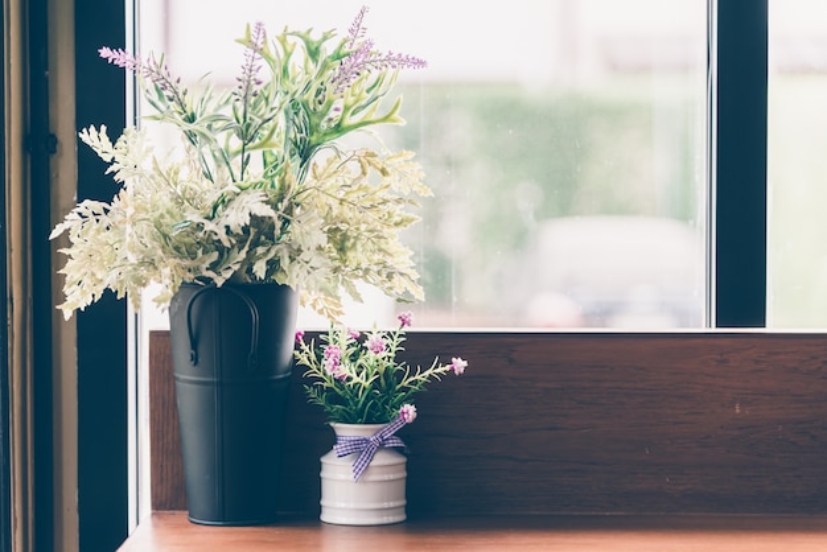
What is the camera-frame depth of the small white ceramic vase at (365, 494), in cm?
180.0
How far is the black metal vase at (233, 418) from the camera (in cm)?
178.1
